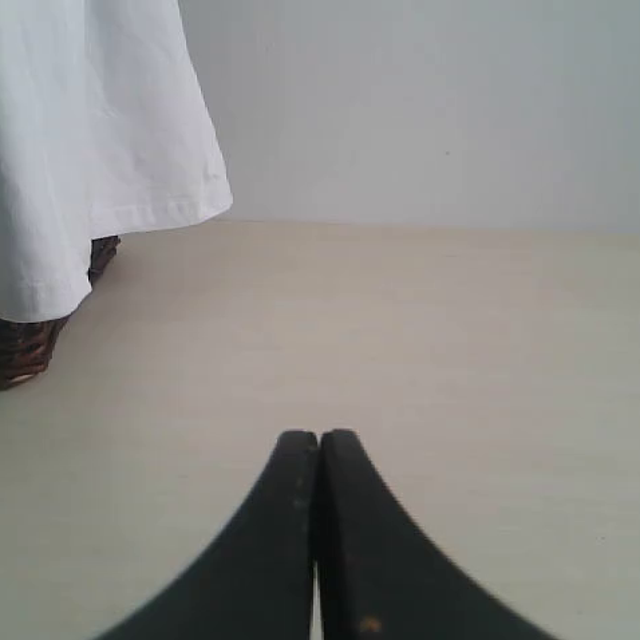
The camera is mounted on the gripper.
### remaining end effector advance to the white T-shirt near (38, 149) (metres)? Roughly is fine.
0.23 metres

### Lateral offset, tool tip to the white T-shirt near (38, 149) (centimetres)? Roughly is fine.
left 13 centimetres

